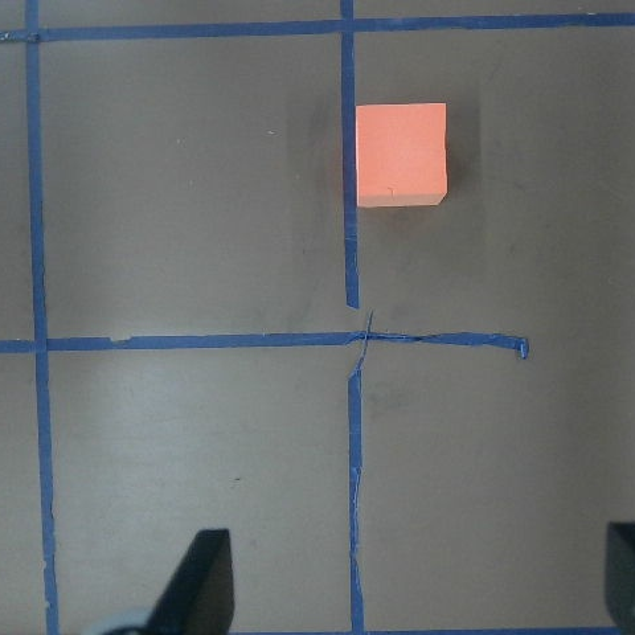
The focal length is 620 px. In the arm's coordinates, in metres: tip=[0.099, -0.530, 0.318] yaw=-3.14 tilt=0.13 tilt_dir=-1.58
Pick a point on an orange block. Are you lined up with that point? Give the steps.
Orange block: at (400, 135)
Where the gripper would land: (388, 403)
Gap right in the picture ~ 0.010 m
Gap up in the picture ~ 0.188 m
Picture right, in the arm's axes = (cos(yaw), sin(yaw)) = (cos(-3.14), sin(-3.14)) = (-1.000, -0.002)
Picture up, in the arm's axes = (-sin(yaw), cos(yaw)) = (0.002, -1.000)
Move = gap right * picture right + gap up * picture up = 0.010 * (-1.000, -0.002) + 0.188 * (0.002, -1.000) = (-0.010, -0.188) m
Target = tip + move = (0.099, -0.530) + (-0.010, -0.188) = (0.089, -0.718) m
Distance to move = sqrt((-0.010)**2 + (-0.188)**2) = 0.188 m
Lined up (within 0.02 m)? 0.188 >= 0.02, so no
